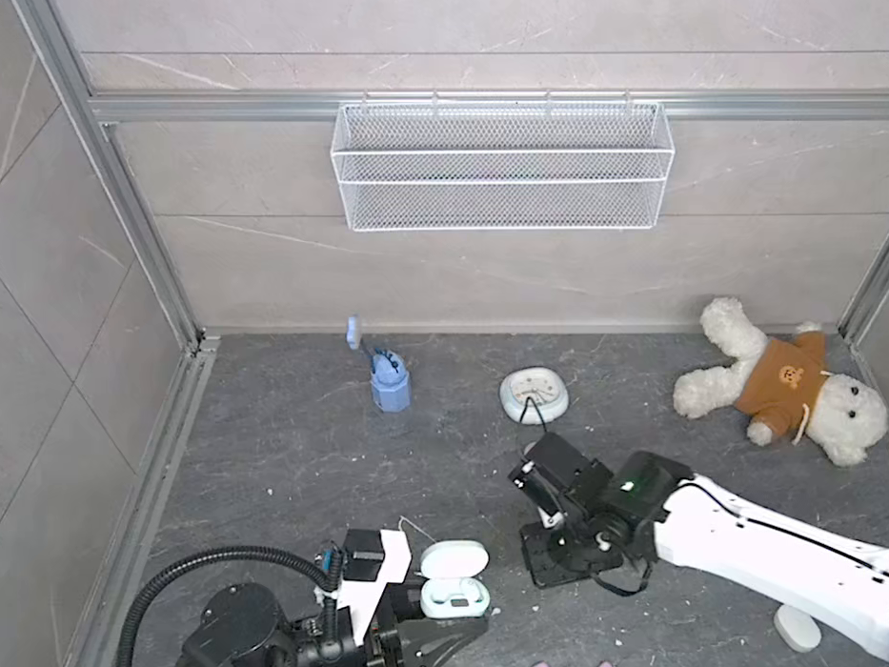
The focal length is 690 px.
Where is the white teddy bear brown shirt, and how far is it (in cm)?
(788, 383), 105.7 cm
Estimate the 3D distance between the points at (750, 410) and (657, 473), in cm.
56.7
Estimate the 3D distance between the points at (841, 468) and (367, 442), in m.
0.72
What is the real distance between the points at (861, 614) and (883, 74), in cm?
78.1
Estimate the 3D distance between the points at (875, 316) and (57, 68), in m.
1.30
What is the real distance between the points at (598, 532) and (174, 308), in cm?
92.9
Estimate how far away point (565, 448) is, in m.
0.64
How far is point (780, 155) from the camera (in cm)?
101.8
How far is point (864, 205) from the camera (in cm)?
107.4
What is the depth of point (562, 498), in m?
0.62
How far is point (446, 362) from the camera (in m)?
1.19
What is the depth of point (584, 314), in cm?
124.1
